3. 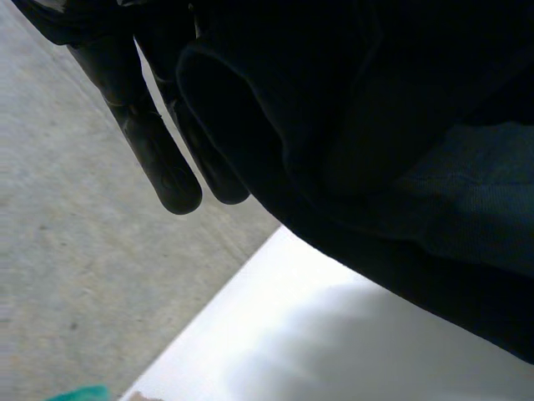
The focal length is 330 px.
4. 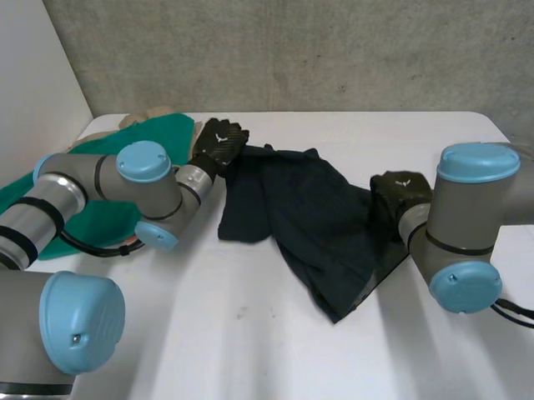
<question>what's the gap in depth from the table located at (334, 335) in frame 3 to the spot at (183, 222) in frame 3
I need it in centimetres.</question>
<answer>27.4 cm</answer>
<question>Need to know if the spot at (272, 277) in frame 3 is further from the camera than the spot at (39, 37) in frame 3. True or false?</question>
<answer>false</answer>
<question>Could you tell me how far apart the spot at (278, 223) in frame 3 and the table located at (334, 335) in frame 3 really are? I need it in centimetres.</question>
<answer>33.9 cm</answer>
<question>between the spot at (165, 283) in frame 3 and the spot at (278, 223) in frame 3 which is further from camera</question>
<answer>the spot at (278, 223) in frame 3</answer>
